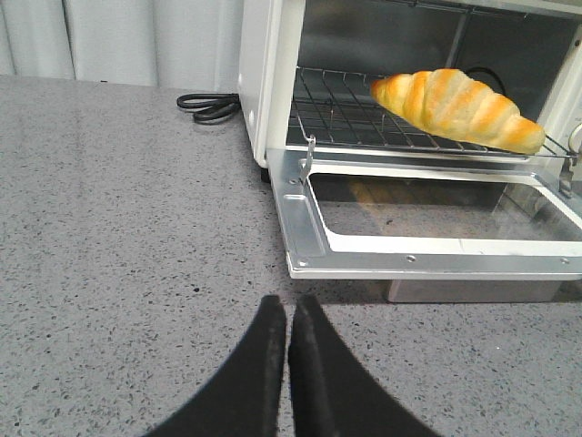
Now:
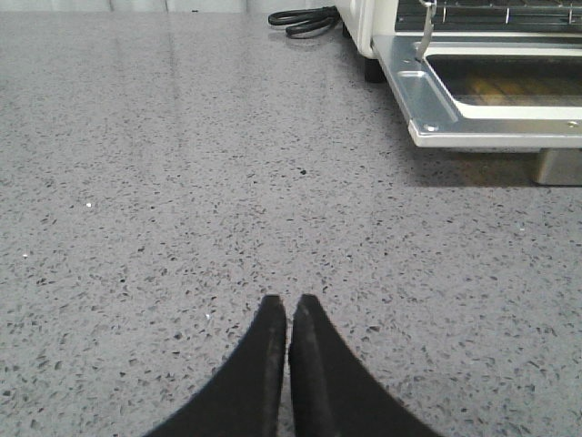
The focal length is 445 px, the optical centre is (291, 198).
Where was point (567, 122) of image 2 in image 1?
[408, 256]
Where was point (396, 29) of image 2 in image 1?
[287, 143]
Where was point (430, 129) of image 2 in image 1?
[302, 264]
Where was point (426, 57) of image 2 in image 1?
[309, 177]
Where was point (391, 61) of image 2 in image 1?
[279, 182]
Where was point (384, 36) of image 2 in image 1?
[276, 150]
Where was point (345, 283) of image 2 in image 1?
hidden
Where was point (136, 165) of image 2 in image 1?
[34, 282]
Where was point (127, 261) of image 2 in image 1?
[22, 401]
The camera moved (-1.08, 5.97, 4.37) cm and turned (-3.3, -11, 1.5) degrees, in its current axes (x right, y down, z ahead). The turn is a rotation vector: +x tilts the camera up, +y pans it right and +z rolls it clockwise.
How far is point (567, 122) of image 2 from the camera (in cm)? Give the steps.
In image 1: (408, 256)
Lens distortion: small
With the camera's turn undone = (408, 256) rotated by (3.3, 11, -1.5) degrees = (506, 229)
Parallax in y = 229 − 122 = 107 px
Pixels from centre = 229 − 198 = 31 px
Depth = (focal length × move down − pixels from centre × move ahead) ÷ parallax = (445 × 5.97 − 31 × 4.37) ÷ 107 = (2656.65 − 135.47) ÷ 107 = 2521.18 ÷ 107 = 23.6 cm
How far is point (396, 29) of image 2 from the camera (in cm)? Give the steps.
In image 1: (287, 143)
Lens distortion: small
With the camera's turn undone = (287, 143) rotated by (3.3, 11, -1.5) degrees = (372, 115)
Parallax in y = 115 − 29 = 86 px
Pixels from centre = 115 − 198 = -83 px
Depth = (focal length × move down − pixels from centre × move ahead) ÷ parallax = (445 × 5.97 − (-83) × 4.37) ÷ 86 = (2656.65 − (-362.71)) ÷ 86 = 3019.36 ÷ 86 = 35.1 cm
